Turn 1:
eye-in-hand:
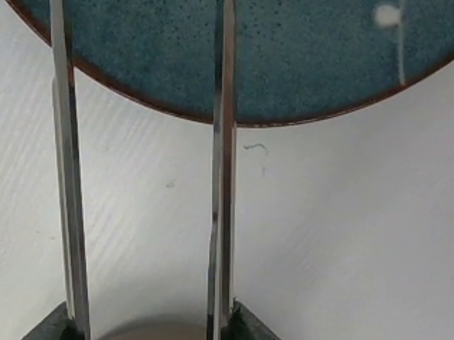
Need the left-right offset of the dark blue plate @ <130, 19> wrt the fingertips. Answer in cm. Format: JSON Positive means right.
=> {"right_cm": -0.7}
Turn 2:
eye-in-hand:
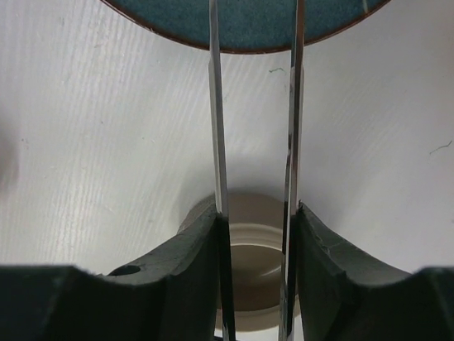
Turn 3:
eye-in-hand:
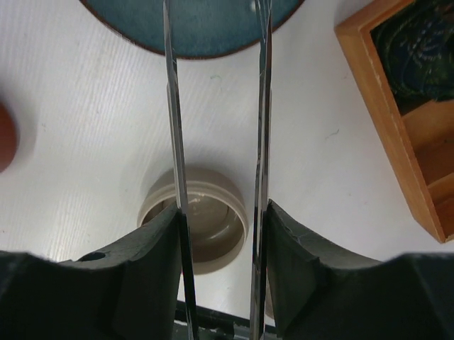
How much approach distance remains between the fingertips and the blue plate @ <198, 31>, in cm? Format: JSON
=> {"result_cm": 14.9}
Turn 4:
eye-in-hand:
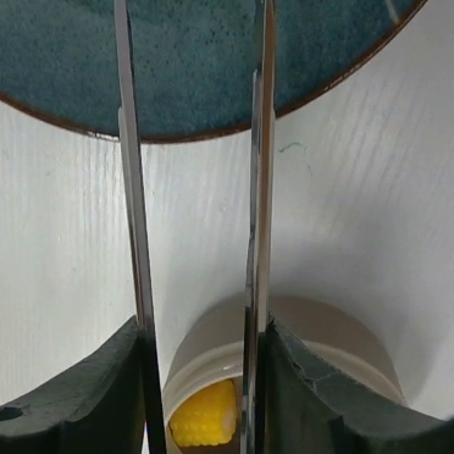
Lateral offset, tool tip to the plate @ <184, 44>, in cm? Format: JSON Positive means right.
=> {"right_cm": -0.7}
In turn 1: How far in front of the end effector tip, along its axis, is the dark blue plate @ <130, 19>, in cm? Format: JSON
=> {"result_cm": 9.6}
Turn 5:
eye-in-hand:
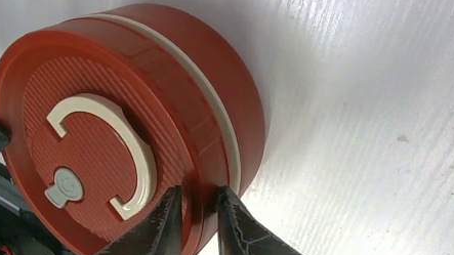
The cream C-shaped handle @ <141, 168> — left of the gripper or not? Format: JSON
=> {"result": true}
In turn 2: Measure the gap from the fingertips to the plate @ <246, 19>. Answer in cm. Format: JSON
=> {"result_cm": 9.3}
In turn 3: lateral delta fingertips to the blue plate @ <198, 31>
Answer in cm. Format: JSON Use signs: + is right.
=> {"right_cm": -2.0}
